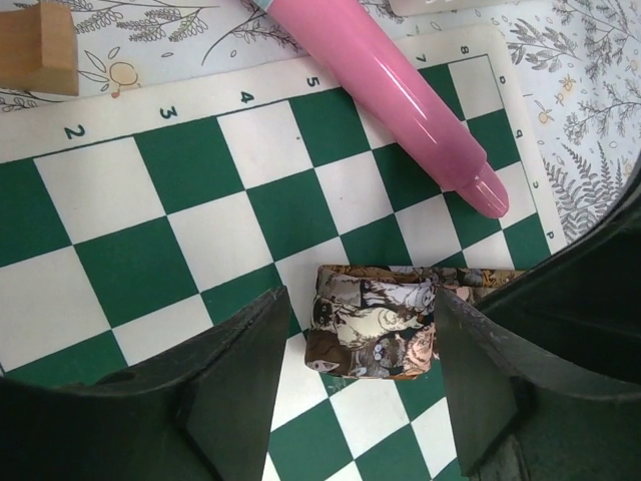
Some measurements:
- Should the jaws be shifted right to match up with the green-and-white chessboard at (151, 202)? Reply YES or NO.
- NO
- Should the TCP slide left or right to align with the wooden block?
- With the gripper as reference, the wooden block sits to the left.
